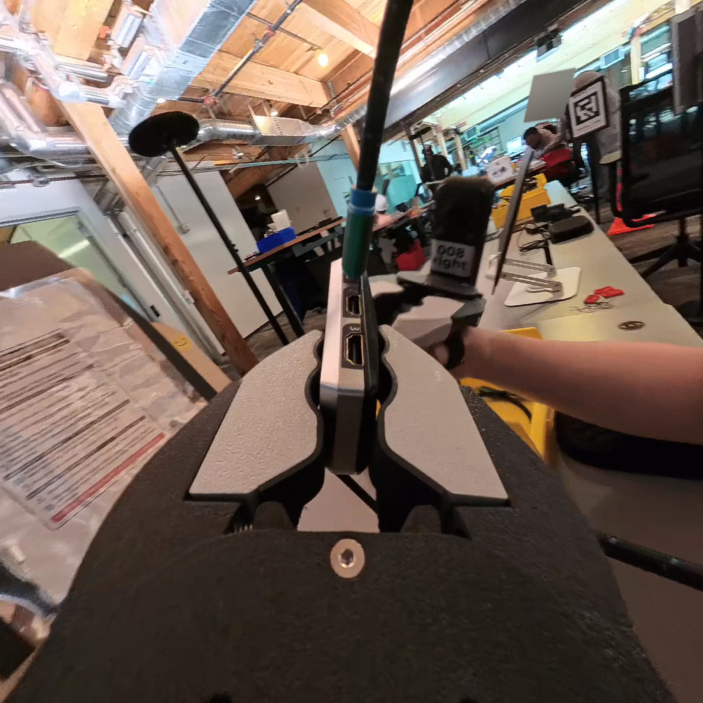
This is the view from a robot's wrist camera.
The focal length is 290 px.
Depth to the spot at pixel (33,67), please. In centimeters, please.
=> about 201.1 cm
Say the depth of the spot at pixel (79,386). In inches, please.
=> about 13.2 in
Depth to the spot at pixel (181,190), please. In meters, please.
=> about 4.855 m
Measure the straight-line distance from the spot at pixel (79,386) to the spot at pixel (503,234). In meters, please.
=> about 0.978 m
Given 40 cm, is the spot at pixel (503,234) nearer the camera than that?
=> no
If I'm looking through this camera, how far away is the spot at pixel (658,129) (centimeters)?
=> about 137.0 cm
